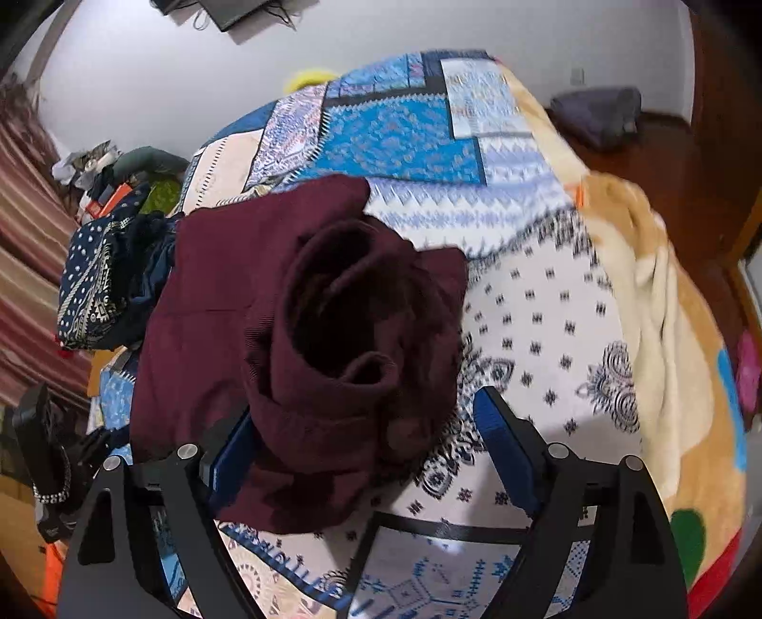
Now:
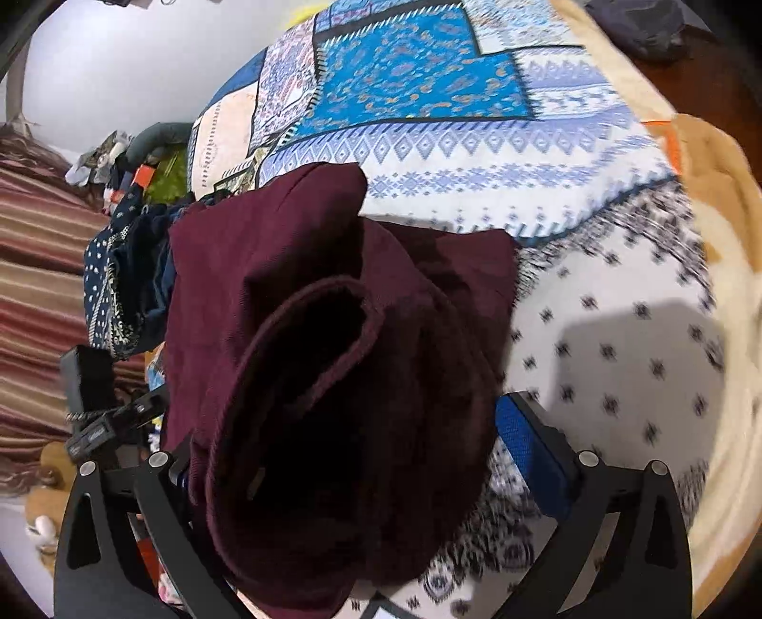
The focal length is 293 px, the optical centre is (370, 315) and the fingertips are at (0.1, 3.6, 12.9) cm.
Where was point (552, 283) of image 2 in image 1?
[490, 274]
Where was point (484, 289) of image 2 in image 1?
[445, 279]
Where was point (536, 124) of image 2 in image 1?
[485, 188]
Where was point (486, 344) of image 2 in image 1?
[449, 303]
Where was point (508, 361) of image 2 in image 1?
[463, 321]
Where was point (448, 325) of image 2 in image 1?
[426, 280]
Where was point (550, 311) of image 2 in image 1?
[490, 285]
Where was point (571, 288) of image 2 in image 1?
[503, 272]
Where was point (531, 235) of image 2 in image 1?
[476, 254]
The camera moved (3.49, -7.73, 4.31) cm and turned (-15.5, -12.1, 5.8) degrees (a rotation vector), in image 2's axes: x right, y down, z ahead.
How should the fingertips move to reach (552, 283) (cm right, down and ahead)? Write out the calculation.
Same point in image 1: (490, 274)
Lens distortion: significant, but it mostly cancels in the depth
Corrected for the turn = (490, 274) rotated by (15.5, 12.1, -5.8) degrees = (576, 158)
Shift in y = 158 − 283 = -125 px
Pixels from centre = 158 − 315 = -157 px
Depth = (focal length × move down − pixels from centre × move ahead) / shift = (293 × (-7.73) − (-157) × 4.31) / (-125) = (-2264.89 − (-676.67)) / (-125) = -1588.22 / (-125) = 12.7 cm
Right of the camera ≈ 9.2 cm
Down from the camera ≈ -1.6 cm
Offset = (right, down, depth) − fingertips = (9.2, -1.6, 12.7) − (0.1, 3.6, 12.9) = (9.1, -5.2, -0.2) cm
Between the fingers? no
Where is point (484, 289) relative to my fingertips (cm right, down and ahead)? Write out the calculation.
Same point in image 1: (445, 279)
Lens distortion: small
Corrected for the turn = (445, 279) rotated by (15.5, 12.1, -5.8) degrees = (516, 174)
Shift in y = 174 − 289 = -115 px
Pixels from centre = 174 − 315 = -141 px
Depth = (focal length × move down − pixels from centre × move ahead) / shift = (293 × (-7.73) − (-141) × 4.31) / (-115) = (-2264.89 − (-607.71)) / (-115) = -1657.18 / (-115) = 14.4 cm
Right of the camera ≈ 5.9 cm
Down from the camera ≈ -1.3 cm
Offset = (right, down, depth) − fingertips = (5.9, -1.3, 14.4) − (0.1, 3.6, 12.9) = (5.8, -4.9, 1.5) cm
Between the fingers? no
